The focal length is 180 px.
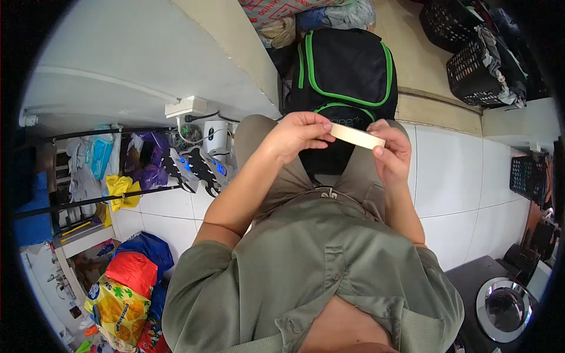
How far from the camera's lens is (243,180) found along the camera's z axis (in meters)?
0.287

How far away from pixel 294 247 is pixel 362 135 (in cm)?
17.1

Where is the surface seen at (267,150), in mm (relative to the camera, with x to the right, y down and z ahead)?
(-33, -48, 269)

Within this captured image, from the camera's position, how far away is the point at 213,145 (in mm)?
753

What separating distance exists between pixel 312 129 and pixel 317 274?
0.671 feet

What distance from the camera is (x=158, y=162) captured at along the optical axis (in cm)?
69.1

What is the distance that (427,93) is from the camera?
1.920ft

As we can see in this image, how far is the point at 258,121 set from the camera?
1.466ft

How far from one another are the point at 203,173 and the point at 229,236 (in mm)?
401

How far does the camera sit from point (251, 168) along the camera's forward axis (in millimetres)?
280

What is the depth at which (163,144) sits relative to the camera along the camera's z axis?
70.9cm

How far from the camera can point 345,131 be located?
0.234 meters

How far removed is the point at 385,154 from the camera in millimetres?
225

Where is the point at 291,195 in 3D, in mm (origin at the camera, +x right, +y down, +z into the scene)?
(6, 34, 458)

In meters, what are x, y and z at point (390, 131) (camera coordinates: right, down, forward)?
(0.140, -0.071, 0.218)
